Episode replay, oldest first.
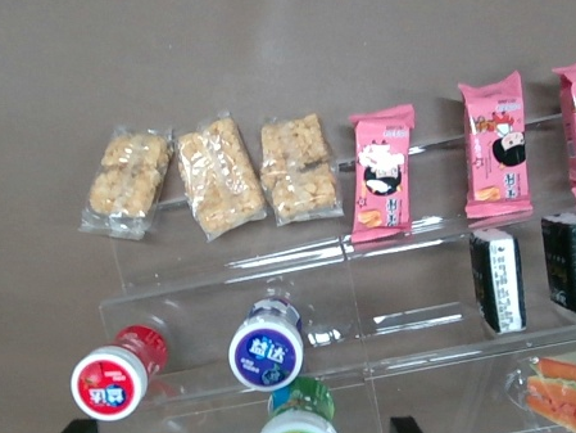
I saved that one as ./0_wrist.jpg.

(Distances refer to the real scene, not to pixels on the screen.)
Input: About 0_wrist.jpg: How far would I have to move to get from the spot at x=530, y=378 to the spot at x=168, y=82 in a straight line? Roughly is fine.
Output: About 0.43 m
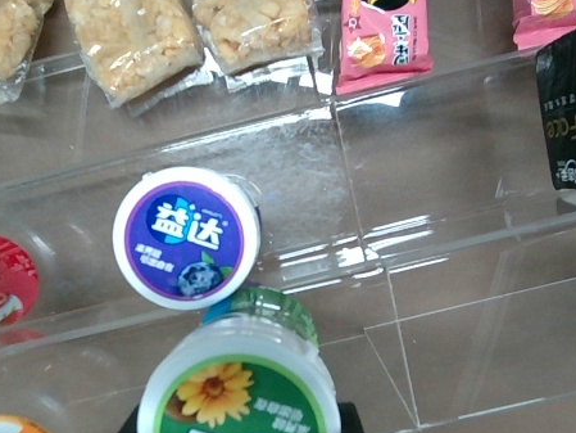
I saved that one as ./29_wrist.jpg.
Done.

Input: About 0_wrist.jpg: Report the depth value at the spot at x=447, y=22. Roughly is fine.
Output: About 0.51 m
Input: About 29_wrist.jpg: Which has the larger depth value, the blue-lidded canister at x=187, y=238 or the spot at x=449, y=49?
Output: The spot at x=449, y=49
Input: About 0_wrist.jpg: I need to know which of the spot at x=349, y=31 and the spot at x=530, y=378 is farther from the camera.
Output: The spot at x=349, y=31
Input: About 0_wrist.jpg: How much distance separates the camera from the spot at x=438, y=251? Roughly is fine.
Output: About 0.52 m
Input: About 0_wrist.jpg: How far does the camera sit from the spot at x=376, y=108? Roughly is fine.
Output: About 0.51 m
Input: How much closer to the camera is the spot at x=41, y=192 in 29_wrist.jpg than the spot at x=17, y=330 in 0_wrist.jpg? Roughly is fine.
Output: 0.19 m
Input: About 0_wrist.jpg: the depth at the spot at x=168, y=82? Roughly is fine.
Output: About 0.52 m
